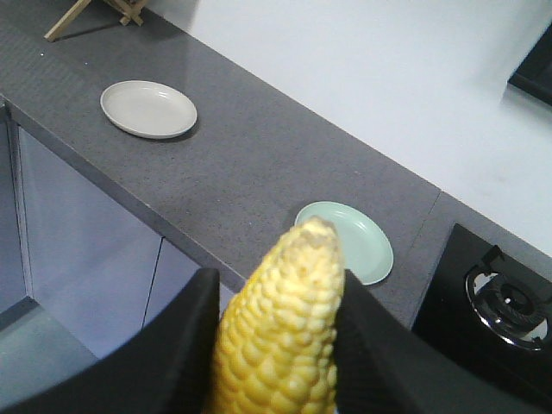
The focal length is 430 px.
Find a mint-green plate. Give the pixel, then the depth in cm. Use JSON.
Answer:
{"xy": [366, 246], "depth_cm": 84.1}

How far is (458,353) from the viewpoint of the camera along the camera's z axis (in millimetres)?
724

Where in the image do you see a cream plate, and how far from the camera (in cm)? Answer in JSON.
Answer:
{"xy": [148, 109], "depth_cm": 94.3}

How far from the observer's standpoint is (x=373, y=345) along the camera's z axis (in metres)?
0.081

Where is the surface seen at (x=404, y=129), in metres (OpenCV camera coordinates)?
(0.323, -0.166, 1.079)

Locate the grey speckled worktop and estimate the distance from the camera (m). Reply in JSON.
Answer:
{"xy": [242, 165], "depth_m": 0.912}

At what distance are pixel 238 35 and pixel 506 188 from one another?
2.639 ft

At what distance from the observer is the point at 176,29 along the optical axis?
4.193ft

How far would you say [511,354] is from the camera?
2.492 ft

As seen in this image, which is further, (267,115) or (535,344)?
(267,115)

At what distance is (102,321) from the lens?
1116mm

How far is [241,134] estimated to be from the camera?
0.993 metres

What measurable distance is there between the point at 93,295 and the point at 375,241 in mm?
703

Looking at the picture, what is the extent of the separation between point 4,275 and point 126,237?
54.7cm

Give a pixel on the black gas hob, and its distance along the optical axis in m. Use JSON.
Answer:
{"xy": [492, 311], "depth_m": 0.801}

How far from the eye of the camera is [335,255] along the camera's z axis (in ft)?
0.353

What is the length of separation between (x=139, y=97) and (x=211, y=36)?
1.298 ft

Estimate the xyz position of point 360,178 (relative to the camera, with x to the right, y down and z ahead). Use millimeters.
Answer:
(202, -39, 1016)

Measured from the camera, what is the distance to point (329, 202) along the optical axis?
870 millimetres

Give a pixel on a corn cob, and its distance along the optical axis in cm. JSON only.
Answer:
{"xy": [280, 346], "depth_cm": 9.5}

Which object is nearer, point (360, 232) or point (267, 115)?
point (360, 232)
